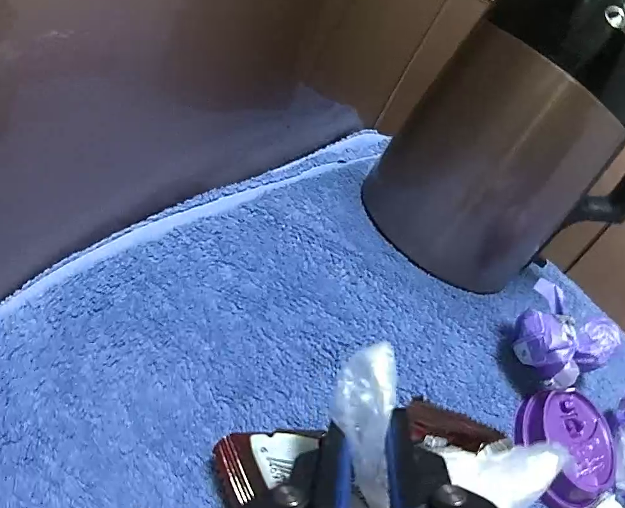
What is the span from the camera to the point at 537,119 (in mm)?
195

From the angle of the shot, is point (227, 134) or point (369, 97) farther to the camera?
point (369, 97)

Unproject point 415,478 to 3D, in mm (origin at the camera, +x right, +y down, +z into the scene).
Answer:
(23, 52, 78)

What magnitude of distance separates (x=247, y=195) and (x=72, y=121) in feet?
0.441

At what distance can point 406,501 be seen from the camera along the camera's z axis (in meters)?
0.070

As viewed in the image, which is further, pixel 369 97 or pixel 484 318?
pixel 369 97

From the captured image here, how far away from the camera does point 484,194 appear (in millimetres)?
230

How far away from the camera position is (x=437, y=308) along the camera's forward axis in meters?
0.235

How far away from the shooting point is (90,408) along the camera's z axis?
12.4 centimetres

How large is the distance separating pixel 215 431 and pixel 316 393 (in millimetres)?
49

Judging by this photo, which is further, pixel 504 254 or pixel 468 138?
pixel 504 254

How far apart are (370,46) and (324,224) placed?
0.531ft

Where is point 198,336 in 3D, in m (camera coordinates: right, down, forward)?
(-0.051, 0.035, 0.165)

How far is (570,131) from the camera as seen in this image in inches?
7.51

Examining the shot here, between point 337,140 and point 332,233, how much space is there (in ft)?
0.490

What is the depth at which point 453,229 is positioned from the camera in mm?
247

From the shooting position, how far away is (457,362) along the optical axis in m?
0.207
